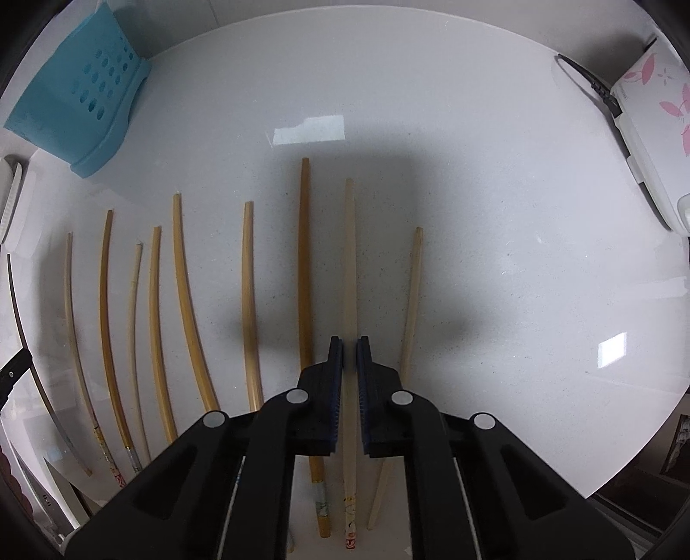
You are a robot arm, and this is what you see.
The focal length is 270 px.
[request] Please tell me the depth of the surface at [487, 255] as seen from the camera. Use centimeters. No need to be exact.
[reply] About 14 cm from the camera.
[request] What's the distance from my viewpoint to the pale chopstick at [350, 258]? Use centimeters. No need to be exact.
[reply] Looks like 14 cm.
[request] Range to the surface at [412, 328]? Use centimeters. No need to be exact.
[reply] Around 13 cm.
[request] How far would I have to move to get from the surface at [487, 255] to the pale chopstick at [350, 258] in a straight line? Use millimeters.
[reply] Just about 79 mm.
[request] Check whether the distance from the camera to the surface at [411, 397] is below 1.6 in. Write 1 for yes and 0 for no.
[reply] 0
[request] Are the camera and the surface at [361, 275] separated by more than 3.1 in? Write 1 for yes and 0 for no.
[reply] 1
